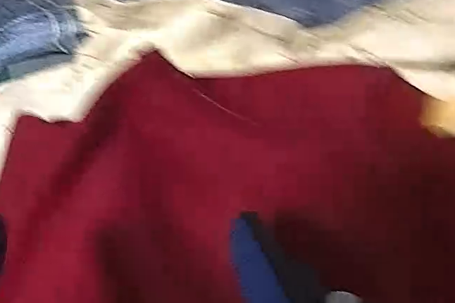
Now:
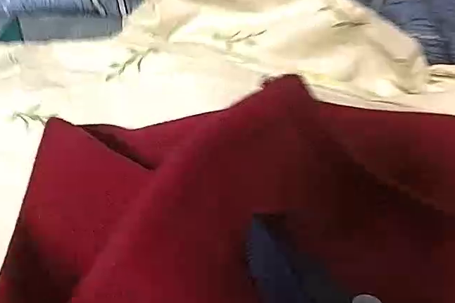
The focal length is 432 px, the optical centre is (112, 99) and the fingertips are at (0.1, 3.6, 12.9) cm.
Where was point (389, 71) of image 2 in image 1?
[275, 47]
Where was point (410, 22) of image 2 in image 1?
[279, 4]
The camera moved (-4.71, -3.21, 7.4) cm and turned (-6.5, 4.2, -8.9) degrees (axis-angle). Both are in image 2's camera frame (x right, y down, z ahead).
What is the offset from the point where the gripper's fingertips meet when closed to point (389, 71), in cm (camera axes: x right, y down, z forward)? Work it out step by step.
Same point in image 1: (275, 47)
Lens distortion: too large to triangulate
Depth by eye ≈ 16.9 cm
Right of the camera ≈ 12.8 cm
Down from the camera ≈ -1.3 cm
From the fingertips = (right, down, depth) − fingertips = (12.8, -1.3, 16.9) − (0.1, 3.6, 12.9) = (12.7, -4.9, 4.0) cm
If I closed now, would that point be between the fingertips? no
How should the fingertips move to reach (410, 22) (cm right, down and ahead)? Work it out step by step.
Same point in image 1: (279, 4)
Lens distortion: too large to triangulate
Depth by eye ≈ 16.1 cm
Right of the camera ≈ 13.7 cm
Down from the camera ≈ -3.5 cm
From the fingertips = (right, down, depth) − fingertips = (13.7, -3.5, 16.1) − (0.1, 3.6, 12.9) = (13.6, -7.1, 3.2) cm
If I closed now, would that point be between the fingertips? no
